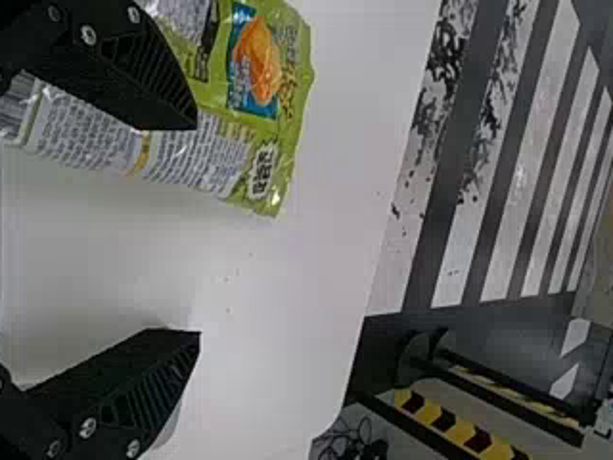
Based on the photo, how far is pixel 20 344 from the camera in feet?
0.927

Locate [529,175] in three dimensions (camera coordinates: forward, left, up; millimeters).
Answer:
(2983, -1685, 413)

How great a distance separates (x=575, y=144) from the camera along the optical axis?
12.078ft

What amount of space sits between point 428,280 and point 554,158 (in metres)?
1.987

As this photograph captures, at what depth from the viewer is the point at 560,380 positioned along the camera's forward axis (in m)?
5.838

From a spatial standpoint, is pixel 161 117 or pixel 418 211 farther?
pixel 418 211

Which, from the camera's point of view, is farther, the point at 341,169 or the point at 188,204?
the point at 341,169

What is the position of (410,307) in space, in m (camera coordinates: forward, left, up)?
(2.170, -0.557, -0.412)

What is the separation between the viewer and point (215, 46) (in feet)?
0.869

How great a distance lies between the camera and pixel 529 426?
200.1cm

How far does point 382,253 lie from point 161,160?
167.5 cm

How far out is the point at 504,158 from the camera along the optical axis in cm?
258.6

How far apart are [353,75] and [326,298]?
24.6cm

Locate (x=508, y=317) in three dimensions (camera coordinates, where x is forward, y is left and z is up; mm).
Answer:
(3407, -1731, -749)

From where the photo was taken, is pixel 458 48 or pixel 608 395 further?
pixel 608 395

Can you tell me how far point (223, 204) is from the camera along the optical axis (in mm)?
360

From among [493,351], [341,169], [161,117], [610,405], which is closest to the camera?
[161,117]

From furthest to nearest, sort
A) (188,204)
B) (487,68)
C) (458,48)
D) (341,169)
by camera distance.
(487,68)
(458,48)
(341,169)
(188,204)

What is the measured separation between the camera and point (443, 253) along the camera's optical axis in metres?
2.289

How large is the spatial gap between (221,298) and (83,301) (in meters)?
0.111

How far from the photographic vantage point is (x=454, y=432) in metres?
1.999

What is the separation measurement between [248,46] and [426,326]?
2.303m

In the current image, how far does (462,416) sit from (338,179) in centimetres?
206.4
